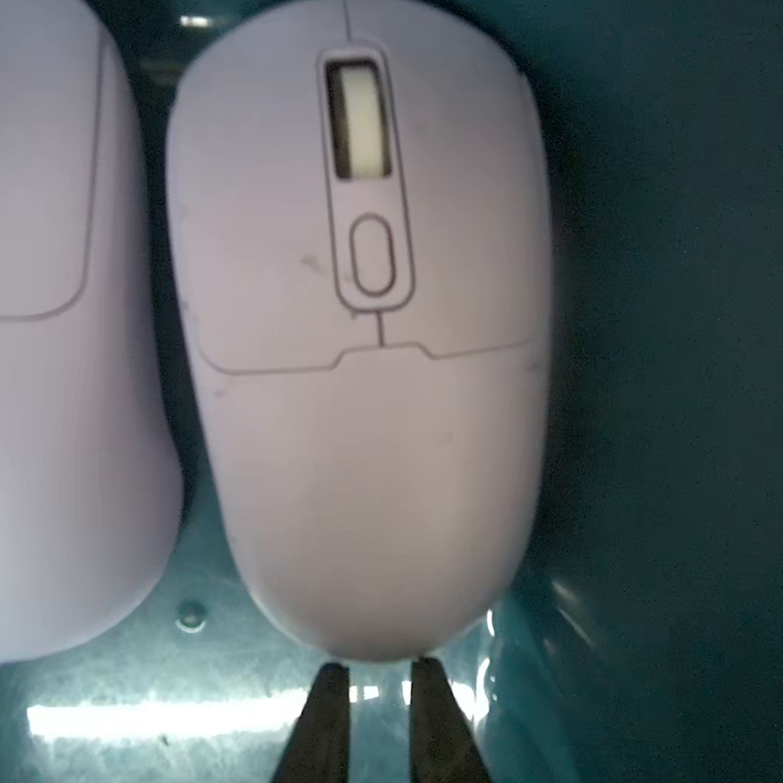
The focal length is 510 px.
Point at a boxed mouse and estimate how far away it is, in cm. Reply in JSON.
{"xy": [360, 389], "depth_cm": 7.1}
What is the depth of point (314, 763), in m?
0.069
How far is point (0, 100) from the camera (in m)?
0.066
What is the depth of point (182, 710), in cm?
11.2
